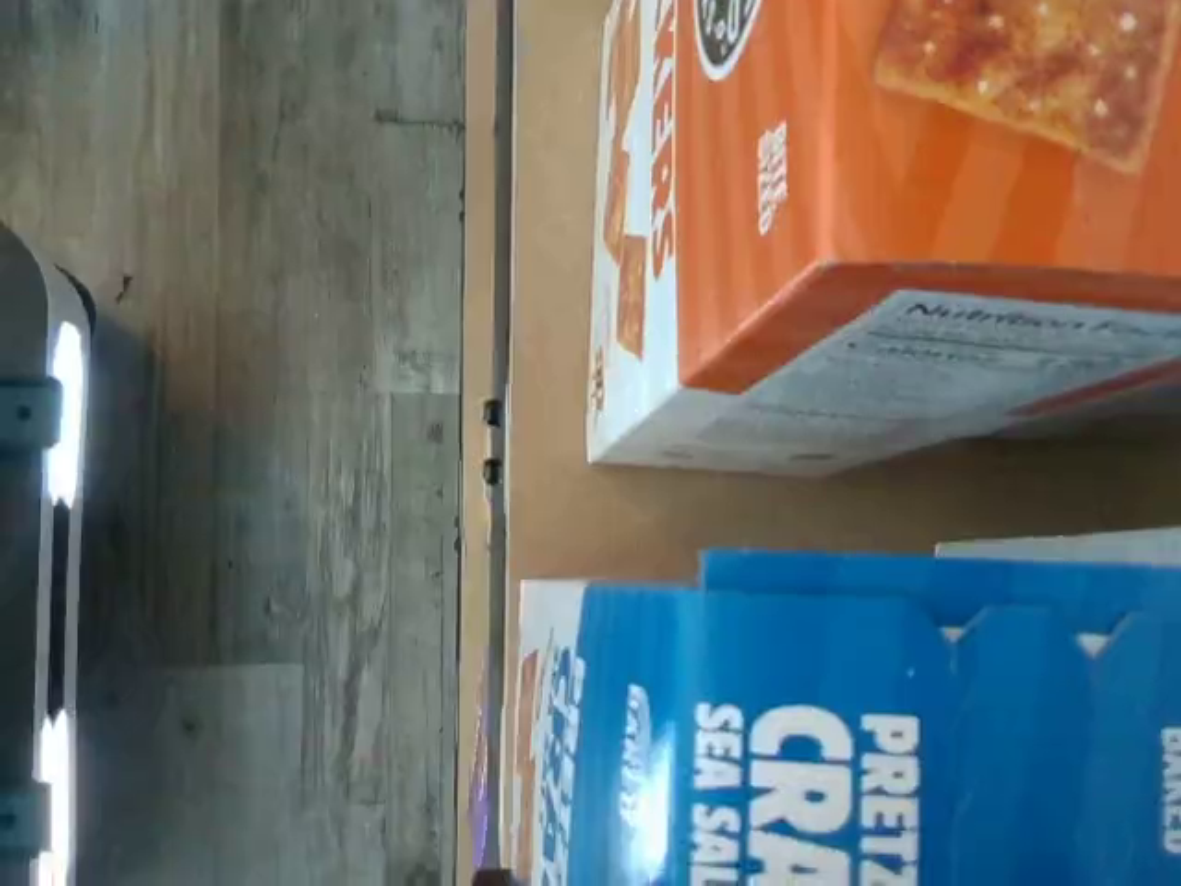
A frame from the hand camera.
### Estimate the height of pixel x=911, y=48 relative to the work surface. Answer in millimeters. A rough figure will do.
210

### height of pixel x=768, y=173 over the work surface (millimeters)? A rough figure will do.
187

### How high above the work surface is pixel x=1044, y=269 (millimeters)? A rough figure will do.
210

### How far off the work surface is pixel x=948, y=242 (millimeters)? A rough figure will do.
210

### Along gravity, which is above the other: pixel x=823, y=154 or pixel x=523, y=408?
pixel x=823, y=154

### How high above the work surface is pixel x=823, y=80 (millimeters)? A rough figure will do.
206

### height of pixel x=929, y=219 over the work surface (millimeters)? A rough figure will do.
210

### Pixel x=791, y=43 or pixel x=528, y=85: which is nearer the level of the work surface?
pixel x=528, y=85

